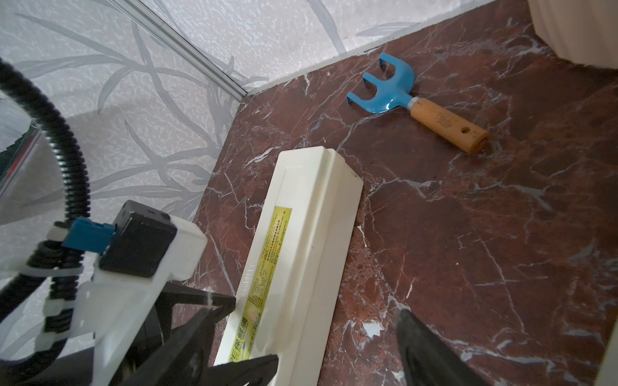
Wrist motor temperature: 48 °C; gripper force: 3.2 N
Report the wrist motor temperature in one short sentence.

The wrist motor temperature is 48 °C.

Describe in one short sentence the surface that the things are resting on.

They are on a dark reddish-brown surface with pale, marble-like veins.

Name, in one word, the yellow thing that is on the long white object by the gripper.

Label

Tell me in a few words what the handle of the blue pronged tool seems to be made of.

Light brown wood

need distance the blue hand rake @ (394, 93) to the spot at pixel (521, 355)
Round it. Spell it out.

twenty-six centimetres

